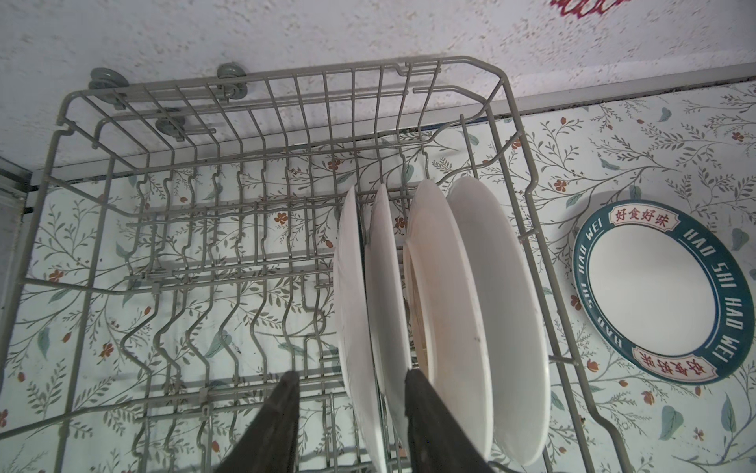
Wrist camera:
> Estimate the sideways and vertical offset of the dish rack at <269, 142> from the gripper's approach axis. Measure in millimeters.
left by 108 mm, up by 34 mm
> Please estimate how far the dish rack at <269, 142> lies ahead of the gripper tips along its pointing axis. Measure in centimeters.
29.9 cm
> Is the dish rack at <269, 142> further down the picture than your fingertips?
no
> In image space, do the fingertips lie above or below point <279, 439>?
above
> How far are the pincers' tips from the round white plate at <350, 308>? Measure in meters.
0.036 m
